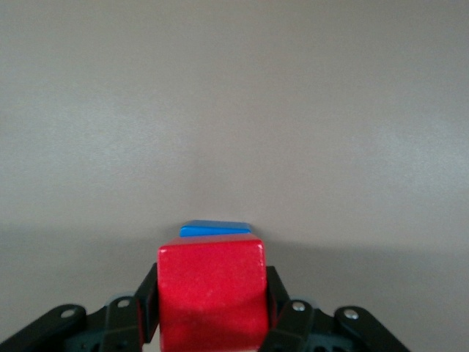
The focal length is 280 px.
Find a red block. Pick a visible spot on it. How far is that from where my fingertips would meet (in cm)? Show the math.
Where the fingertips would meet: at (217, 280), depth ≈ 16.4 cm
Red block: at (211, 292), depth ≈ 13.5 cm
Forward = object depth - fingertip depth = 13.5 - 16.4 = -2.9 cm
Right of the fingertips ≈ -0.1 cm
Down from the fingertips ≈ -0.5 cm
Total distance = sqrt(forward^2 + right^2 + down^2) = sqrt((-2.9)^2 + (-0.1)^2 + (-0.5)^2) = 2.9 cm
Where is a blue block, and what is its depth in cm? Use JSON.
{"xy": [215, 229], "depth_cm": 19.6}
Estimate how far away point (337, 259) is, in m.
0.237
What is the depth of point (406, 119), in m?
0.242
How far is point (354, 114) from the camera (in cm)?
24.3
